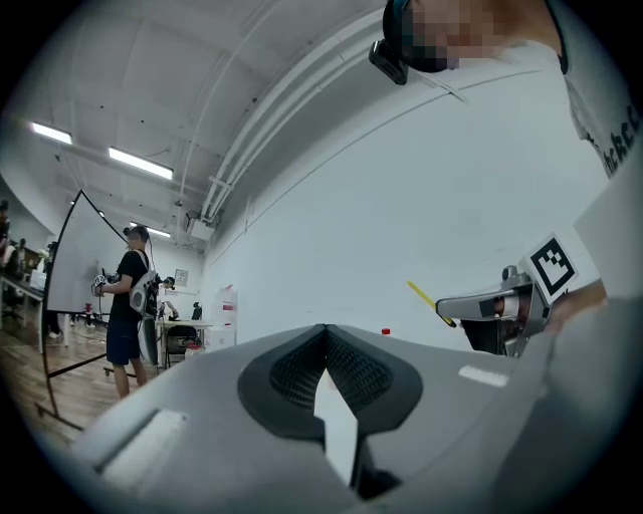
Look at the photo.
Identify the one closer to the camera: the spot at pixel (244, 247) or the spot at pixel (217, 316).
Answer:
The spot at pixel (217, 316).
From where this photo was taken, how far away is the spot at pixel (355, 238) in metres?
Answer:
Approx. 0.77 m.
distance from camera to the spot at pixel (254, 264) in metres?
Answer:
Approx. 1.50 m.
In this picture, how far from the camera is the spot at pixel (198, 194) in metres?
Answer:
Approx. 2.67 m.
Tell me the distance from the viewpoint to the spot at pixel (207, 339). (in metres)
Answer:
Approx. 1.35 m.
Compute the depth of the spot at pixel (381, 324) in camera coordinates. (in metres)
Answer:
Approx. 0.58 m.
